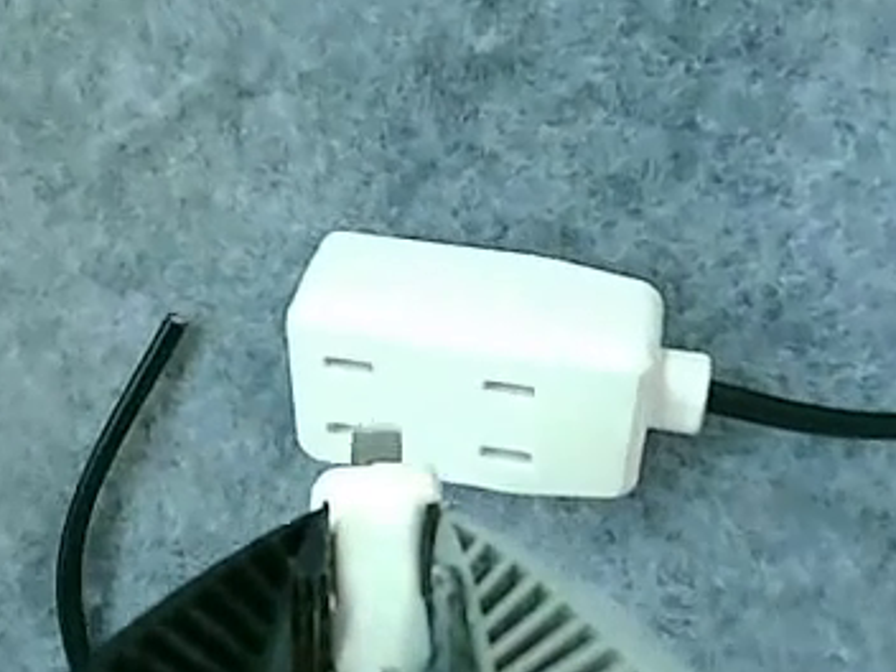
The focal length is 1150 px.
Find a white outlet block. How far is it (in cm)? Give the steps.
Position in the image: (474, 372)
Opposite edges: (285, 340), (706, 400)
Span in the image = √((706 − 285)² + (400 − 340)²) = 425 px
Actual span ≈ 5.4 cm
Distance from the camera = focal length × actual span / span in the image = 1150 × 5.4 / 425 = 14.6 cm
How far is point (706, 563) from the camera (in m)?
0.176
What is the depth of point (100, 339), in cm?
19.0
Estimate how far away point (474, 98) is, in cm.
16.6
